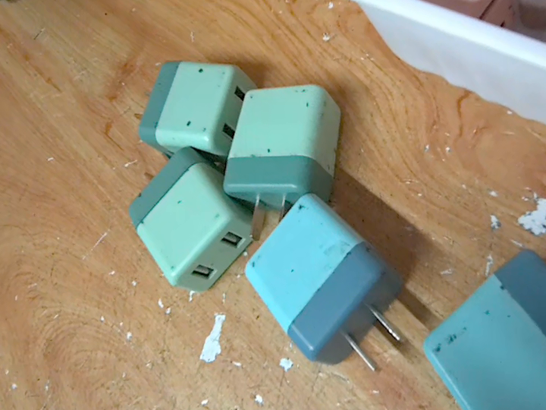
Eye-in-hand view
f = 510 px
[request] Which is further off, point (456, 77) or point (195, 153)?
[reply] point (195, 153)
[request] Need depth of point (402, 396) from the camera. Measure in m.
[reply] 0.181 meters
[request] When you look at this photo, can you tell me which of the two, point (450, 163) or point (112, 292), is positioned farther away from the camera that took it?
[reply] point (112, 292)
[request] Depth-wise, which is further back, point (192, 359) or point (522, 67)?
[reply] point (192, 359)
